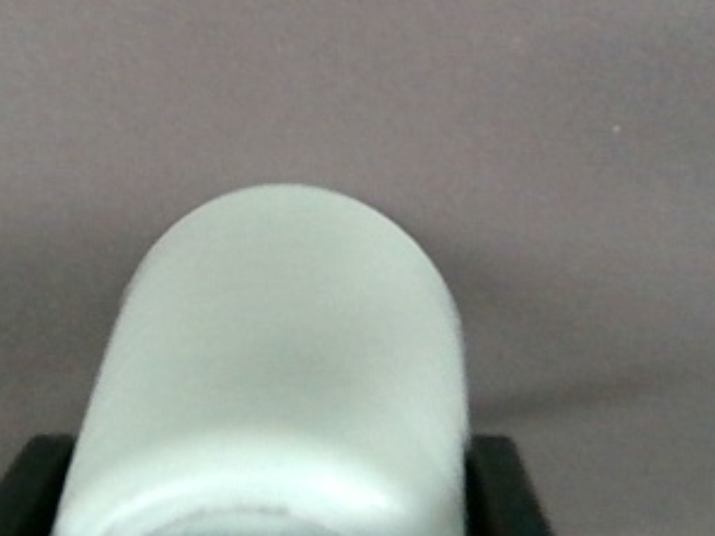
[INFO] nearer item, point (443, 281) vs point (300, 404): point (300, 404)
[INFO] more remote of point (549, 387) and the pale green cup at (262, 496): point (549, 387)
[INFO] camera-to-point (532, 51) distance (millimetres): 180
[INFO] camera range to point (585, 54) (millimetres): 181
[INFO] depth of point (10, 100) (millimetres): 179
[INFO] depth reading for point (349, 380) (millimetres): 135
